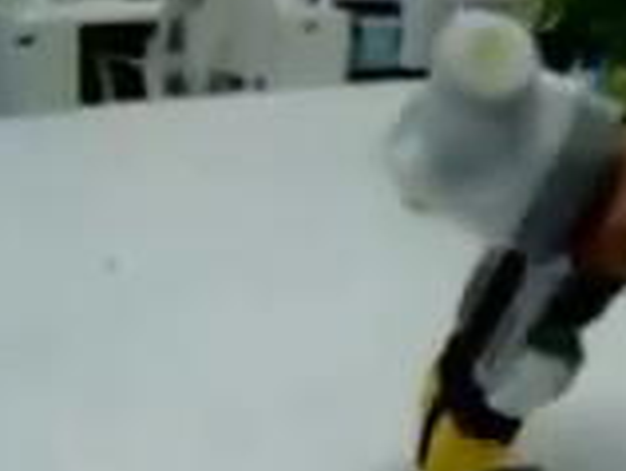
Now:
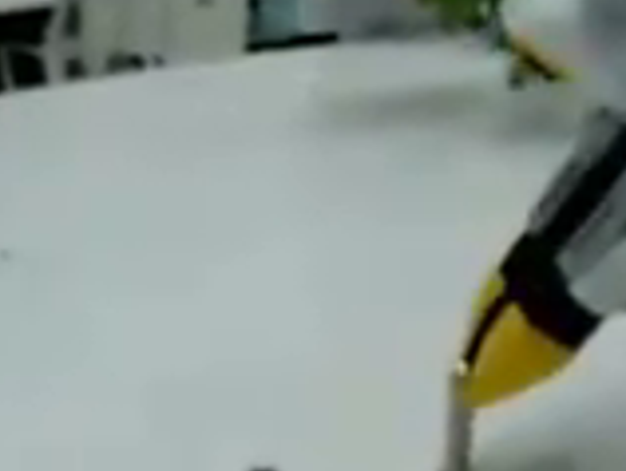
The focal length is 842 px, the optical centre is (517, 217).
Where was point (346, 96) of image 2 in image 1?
hidden
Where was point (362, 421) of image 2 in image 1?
hidden
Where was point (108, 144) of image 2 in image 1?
[214, 162]
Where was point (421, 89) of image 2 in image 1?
hidden
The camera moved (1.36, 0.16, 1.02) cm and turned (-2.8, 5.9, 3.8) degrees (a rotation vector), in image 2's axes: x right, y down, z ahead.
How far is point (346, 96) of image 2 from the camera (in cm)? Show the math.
Same point in image 1: hidden, so can't triangulate
Estimated depth ≈ 114.2 cm
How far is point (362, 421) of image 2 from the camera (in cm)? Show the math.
Same point in image 1: hidden, so can't triangulate
Estimated depth ≈ 39.6 cm
